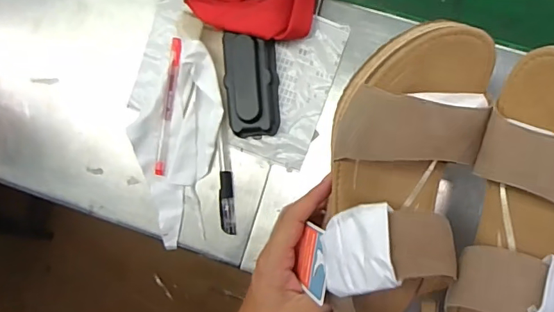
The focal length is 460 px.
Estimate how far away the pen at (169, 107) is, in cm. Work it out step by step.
Edges: (178, 37), (158, 176)
True span parallel to the image plane: about 14.7 cm
Span in the image = sqrt((178 - 158)^2 + (176 - 37)^2) = 140 px
Depth = focal length * true span / span in the image = 460 * 14.7 / 140 = 48.3 cm
